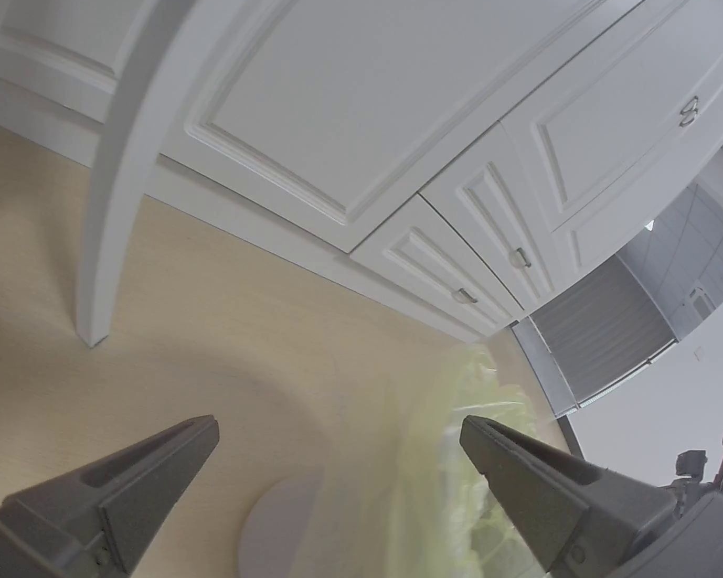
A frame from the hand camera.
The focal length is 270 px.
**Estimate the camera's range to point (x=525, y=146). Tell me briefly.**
Estimated at 417 mm.

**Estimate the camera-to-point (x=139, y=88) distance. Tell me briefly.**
Close to 76 mm.

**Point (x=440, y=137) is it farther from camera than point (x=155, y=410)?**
yes

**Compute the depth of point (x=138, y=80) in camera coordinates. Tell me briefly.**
74 mm or so.

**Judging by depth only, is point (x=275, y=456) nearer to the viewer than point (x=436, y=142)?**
yes

